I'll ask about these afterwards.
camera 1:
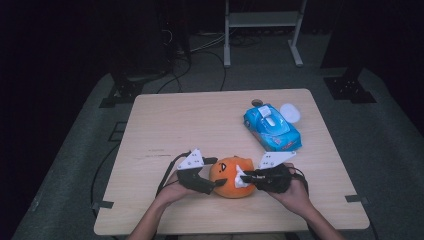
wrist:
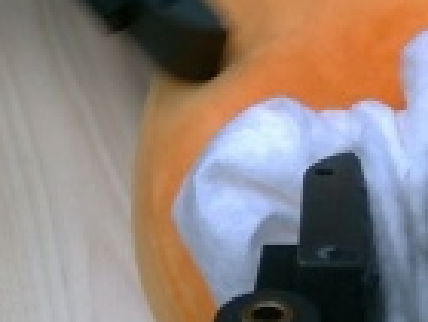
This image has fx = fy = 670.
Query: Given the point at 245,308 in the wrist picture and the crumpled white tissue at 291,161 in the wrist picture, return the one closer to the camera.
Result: the point at 245,308 in the wrist picture
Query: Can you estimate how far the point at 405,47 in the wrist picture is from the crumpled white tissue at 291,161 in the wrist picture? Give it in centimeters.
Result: around 2.9 cm
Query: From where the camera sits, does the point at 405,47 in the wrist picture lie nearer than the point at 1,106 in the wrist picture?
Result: yes
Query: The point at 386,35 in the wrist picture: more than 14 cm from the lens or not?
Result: no
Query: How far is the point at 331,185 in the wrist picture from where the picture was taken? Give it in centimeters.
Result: around 8.4 cm
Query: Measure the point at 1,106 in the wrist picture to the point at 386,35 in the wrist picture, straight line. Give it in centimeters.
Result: around 18.9 cm
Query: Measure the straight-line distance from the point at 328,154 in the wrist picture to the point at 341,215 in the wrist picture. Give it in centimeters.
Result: around 1.7 cm
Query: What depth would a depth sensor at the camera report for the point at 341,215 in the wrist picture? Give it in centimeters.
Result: around 7.7 cm
